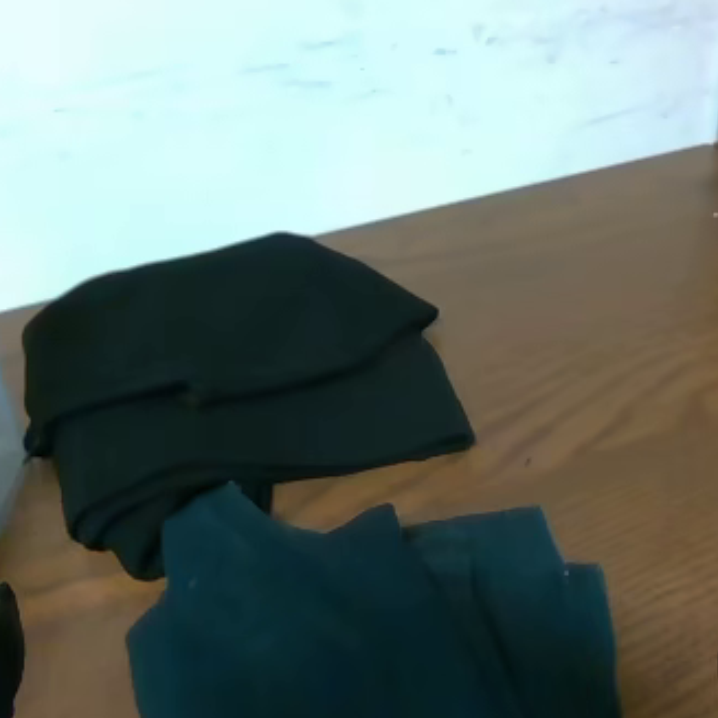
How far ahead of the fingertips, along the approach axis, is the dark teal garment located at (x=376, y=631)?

Approximately 4.5 inches.

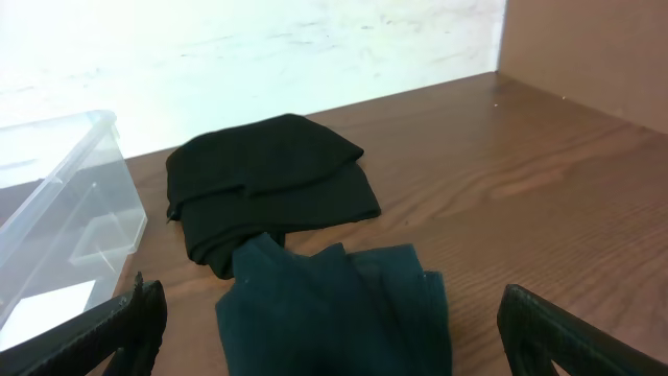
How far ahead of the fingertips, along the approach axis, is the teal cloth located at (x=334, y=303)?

Approximately 4.5 inches.

